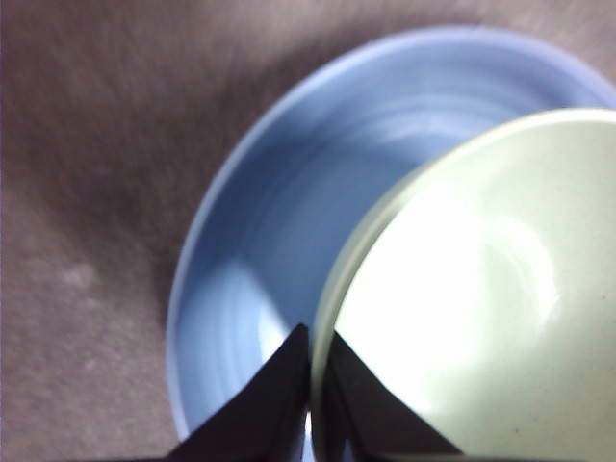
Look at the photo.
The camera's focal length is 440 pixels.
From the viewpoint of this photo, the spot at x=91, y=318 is 14.7 cm away.
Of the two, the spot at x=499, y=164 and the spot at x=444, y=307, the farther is the spot at x=444, y=307.
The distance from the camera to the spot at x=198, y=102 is 14.9 cm.
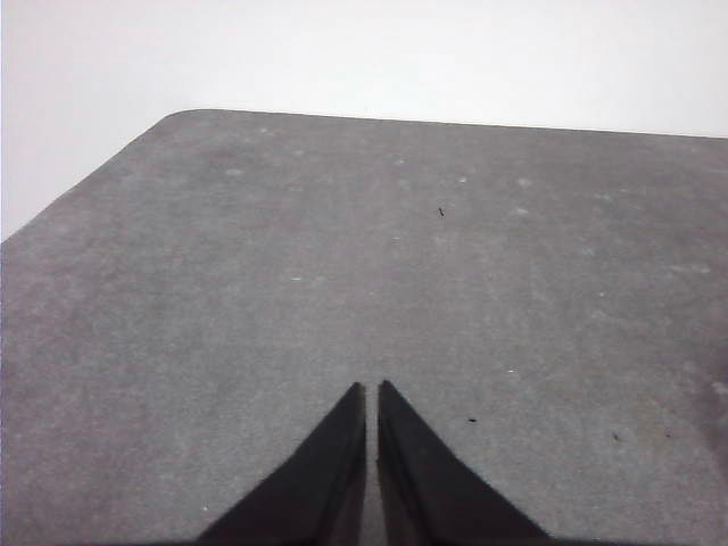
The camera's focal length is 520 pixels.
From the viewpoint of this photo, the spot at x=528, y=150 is 63.2 cm away.
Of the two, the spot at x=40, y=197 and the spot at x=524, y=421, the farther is the spot at x=40, y=197.
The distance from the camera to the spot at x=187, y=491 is 23.1 cm.
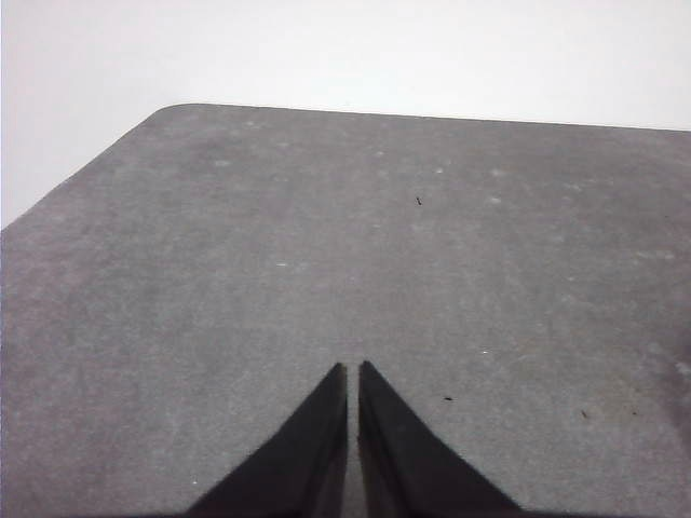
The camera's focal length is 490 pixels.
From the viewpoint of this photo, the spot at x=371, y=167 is 54.7 cm away.
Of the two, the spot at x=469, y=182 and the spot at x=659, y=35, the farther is the spot at x=659, y=35.
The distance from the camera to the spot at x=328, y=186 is 50.0 cm.
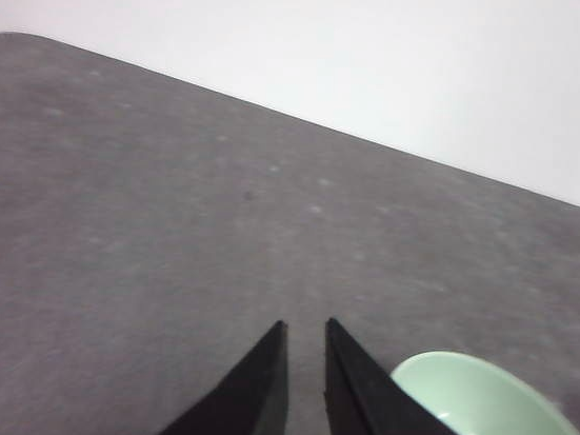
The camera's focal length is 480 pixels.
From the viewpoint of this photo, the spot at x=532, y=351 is 43.6 cm away.
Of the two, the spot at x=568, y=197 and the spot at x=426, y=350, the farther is the spot at x=568, y=197.
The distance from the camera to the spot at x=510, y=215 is 70.8 cm.
